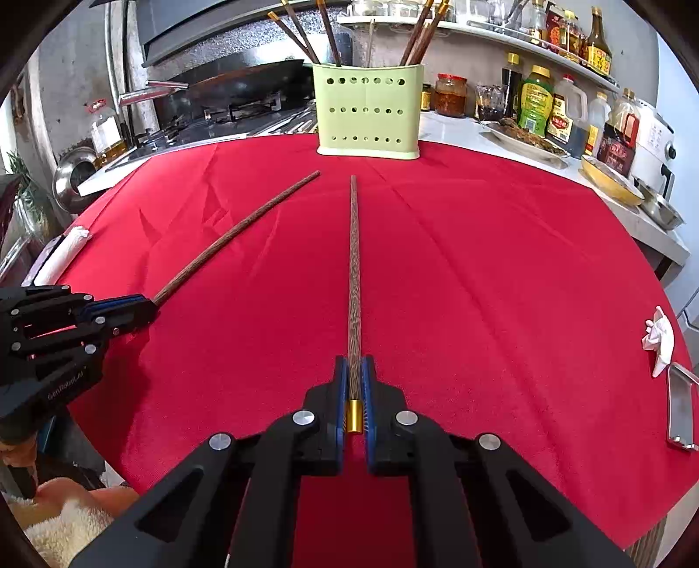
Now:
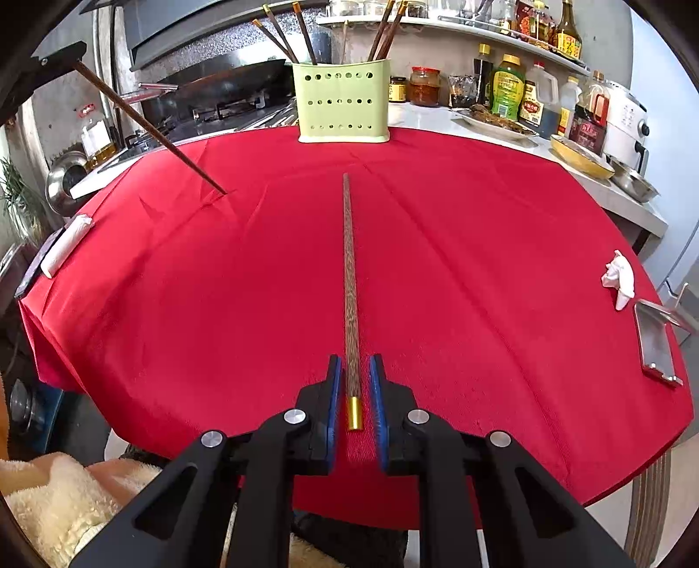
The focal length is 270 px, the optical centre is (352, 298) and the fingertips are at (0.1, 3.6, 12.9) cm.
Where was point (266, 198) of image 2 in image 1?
[279, 218]
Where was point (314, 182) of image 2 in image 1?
[335, 207]
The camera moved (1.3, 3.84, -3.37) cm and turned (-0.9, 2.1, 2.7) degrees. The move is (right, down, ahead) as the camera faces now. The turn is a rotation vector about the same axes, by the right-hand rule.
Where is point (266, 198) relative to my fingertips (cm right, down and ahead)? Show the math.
In image 1: (279, 218)
Lens distortion: too large to triangulate
Depth by eye ≈ 24.9 cm
Right of the camera ≈ -8.7 cm
Down from the camera ≈ -10.0 cm
Offset = (right, down, depth) - fingertips = (-8.7, -10.0, 24.9) - (0.1, 3.6, 12.9) = (-8.8, -13.6, 12.0) cm
Would the fingertips close on that exact spot? no
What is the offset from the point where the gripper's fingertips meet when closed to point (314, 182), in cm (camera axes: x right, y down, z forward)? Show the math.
In image 1: (335, 207)
Lens distortion: too large to triangulate
Depth by eye ≈ 26.7 cm
Right of the camera ≈ -4.1 cm
Down from the camera ≈ -12.3 cm
Offset = (right, down, depth) - fingertips = (-4.1, -12.3, 26.7) - (0.1, 3.6, 12.9) = (-4.2, -15.9, 13.8) cm
Would the fingertips close on that exact spot? no
